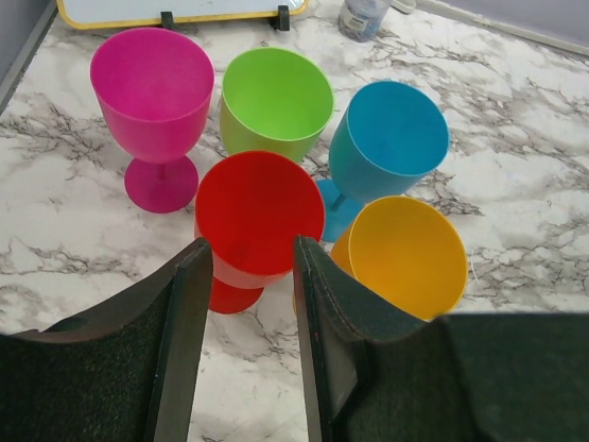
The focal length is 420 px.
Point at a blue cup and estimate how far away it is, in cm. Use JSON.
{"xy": [392, 135], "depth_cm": 36.7}
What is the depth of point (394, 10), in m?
0.617
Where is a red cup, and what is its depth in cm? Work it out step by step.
Position in the image: (258, 201)
Edges: (245, 151), (272, 283)
Size in the image = √((272 - 245)² + (283 - 151)²) = 135 px
Actual size ≈ 8.6 cm
Depth = focal length × actual size / size in the image = 420 × 8.6 / 135 = 26.8 cm
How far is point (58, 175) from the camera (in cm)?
41.1
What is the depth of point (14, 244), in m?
0.377
